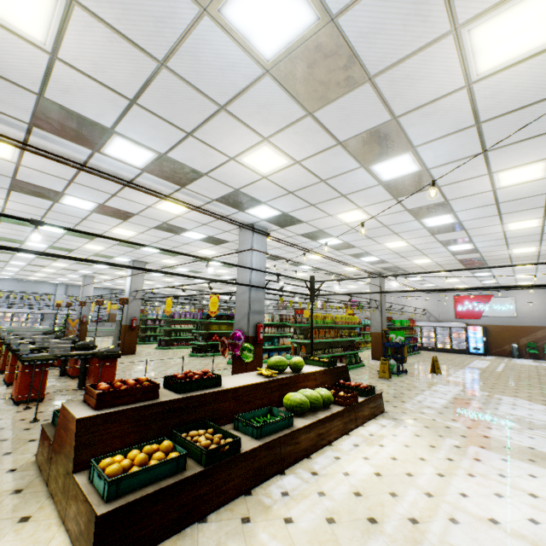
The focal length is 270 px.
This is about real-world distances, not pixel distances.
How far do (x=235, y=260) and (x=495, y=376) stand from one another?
41.6 feet

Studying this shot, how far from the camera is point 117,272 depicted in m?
19.3

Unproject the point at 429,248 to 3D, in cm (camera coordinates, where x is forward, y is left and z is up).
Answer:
(1071, -614, 95)

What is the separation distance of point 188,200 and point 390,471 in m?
6.80

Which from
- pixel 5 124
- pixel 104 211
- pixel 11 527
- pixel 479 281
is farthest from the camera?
pixel 479 281

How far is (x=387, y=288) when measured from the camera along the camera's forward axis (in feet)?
76.6

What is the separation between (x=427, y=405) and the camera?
23.1 feet

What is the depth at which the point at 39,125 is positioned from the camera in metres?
4.40

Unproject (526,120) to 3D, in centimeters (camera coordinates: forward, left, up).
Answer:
(395, -367, 220)

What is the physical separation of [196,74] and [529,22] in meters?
3.53

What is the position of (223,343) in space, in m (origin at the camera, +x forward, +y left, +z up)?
(8.12, 1.46, -2.09)

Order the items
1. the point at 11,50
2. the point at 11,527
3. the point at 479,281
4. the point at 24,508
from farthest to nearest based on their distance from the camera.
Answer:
the point at 479,281, the point at 11,50, the point at 24,508, the point at 11,527

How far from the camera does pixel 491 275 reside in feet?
52.4

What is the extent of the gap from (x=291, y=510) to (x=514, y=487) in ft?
9.84

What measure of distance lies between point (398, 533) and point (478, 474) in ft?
6.56

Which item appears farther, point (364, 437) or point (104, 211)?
point (104, 211)

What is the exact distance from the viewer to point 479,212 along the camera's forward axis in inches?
283

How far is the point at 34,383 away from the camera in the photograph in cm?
623

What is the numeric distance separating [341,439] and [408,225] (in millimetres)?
6298

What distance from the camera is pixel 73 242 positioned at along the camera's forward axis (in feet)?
38.0

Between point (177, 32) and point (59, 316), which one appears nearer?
point (177, 32)

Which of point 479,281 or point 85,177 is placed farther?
point 479,281

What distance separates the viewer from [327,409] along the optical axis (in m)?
5.01
